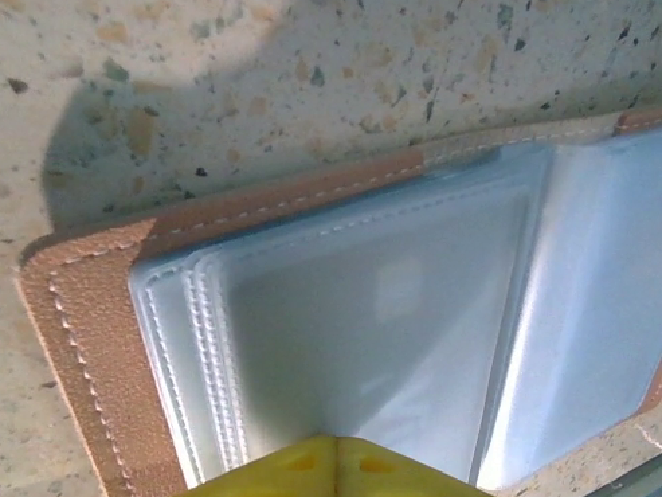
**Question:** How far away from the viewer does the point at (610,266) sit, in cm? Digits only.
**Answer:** 10.9

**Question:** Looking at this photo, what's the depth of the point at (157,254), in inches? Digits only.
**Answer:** 2.6

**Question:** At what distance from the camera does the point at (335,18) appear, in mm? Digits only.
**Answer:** 69

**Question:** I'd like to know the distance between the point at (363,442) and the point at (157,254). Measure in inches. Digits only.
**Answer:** 1.8

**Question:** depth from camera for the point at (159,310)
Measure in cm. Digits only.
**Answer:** 6.6

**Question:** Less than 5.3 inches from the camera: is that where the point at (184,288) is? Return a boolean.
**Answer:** True

